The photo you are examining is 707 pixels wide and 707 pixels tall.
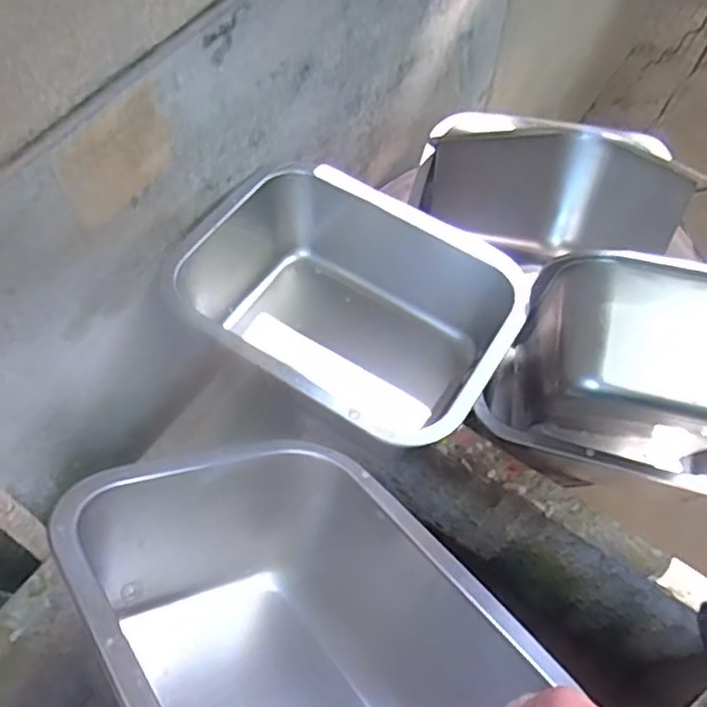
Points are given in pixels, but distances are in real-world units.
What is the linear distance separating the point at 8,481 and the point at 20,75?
0.311m

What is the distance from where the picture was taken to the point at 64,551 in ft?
1.016

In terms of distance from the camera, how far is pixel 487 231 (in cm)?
65.5

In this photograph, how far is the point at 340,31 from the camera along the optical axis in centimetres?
59.7

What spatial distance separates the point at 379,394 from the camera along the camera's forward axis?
58.0 cm

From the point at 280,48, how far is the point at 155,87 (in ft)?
0.443

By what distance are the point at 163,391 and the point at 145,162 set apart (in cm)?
26.2

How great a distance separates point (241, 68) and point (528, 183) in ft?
0.891

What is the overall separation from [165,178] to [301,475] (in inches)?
9.53

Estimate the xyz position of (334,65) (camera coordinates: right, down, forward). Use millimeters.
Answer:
(-17, -265, 615)

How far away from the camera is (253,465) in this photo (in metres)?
0.424

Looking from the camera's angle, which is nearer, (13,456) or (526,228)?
(13,456)

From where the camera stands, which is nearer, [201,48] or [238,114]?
[201,48]

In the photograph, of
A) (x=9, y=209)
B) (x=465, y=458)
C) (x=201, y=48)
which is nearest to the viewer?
(x=9, y=209)

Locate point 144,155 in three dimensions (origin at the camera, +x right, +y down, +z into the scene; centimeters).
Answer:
(-14.5, -13.7, 46.3)

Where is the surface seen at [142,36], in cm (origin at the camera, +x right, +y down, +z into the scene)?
(-13.0, -19.5, 41.1)

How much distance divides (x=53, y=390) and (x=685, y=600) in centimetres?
50.8

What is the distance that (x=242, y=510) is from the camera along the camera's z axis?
429mm

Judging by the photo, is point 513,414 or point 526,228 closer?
point 526,228

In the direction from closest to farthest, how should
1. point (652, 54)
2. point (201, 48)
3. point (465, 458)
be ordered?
point (201, 48) < point (465, 458) < point (652, 54)

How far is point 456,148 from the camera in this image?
2.372 ft

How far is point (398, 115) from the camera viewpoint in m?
0.791

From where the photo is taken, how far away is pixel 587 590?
58.2cm
